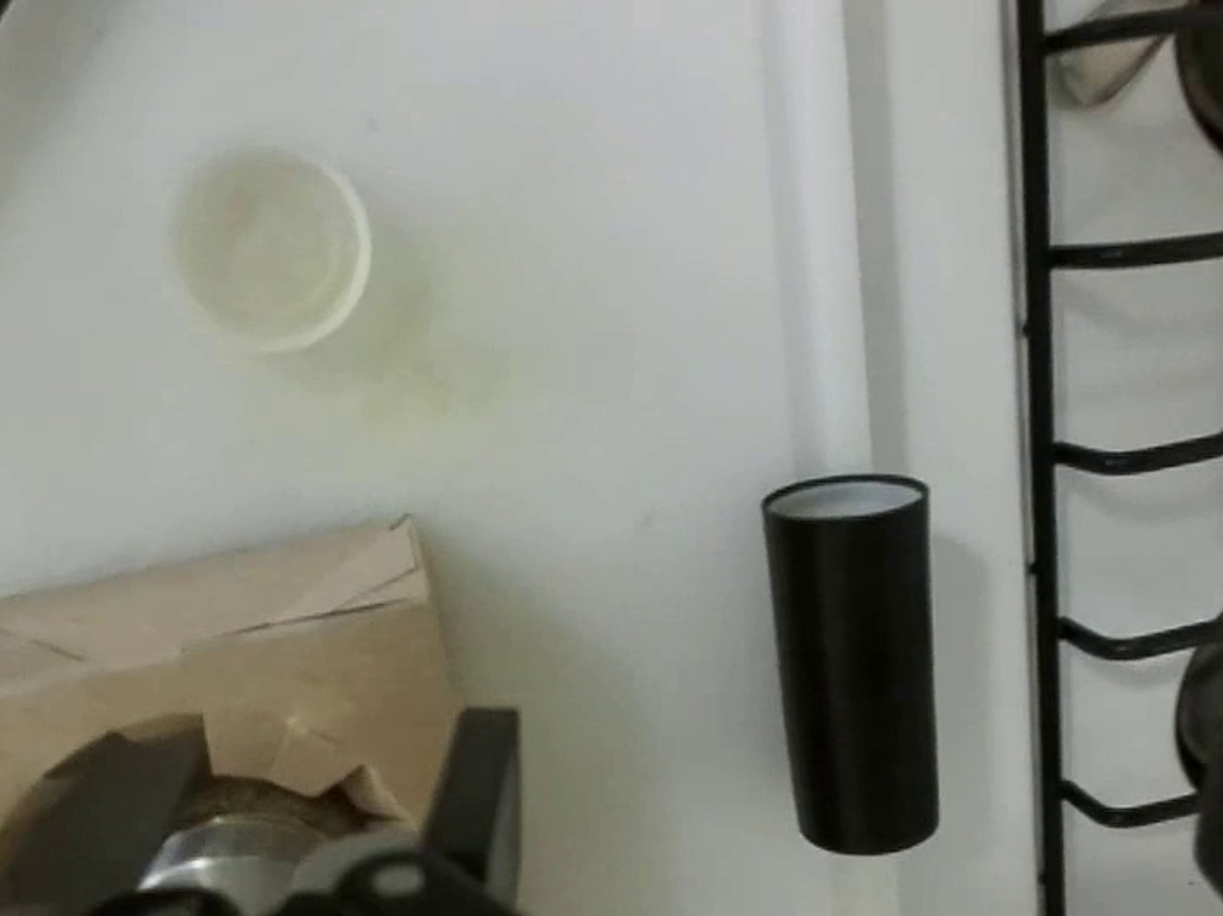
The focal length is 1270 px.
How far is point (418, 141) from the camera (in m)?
0.29
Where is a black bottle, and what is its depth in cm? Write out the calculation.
Pixel: (856, 668)
Endpoints: (779, 668), (932, 663)
Apparent size = √((932 - 779)² + (668 - 663)²) = 153 px
Physical size ≈ 3.8 cm
Distance = focal length · physical size / apparent size = 1270 · 3.8 / 153 = 31.5 cm
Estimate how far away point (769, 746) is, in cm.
35.2
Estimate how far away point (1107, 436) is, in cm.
40.1
